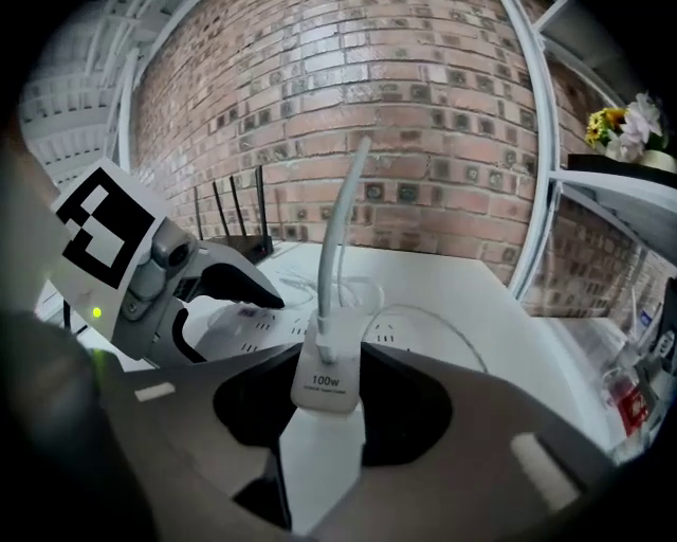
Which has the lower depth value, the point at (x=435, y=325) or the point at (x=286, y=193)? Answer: The point at (x=435, y=325)
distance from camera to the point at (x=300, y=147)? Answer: 0.358 metres
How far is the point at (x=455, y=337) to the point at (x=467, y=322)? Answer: 0.038 metres
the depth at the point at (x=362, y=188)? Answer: 0.366 metres
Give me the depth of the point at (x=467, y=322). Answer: 0.178 metres
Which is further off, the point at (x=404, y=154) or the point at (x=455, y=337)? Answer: The point at (x=404, y=154)
